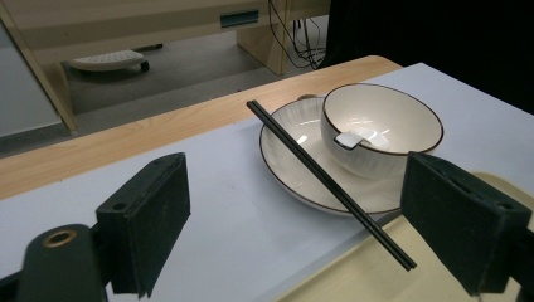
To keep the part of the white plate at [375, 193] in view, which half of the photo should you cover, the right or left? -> left
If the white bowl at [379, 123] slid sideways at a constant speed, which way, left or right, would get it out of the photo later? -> left
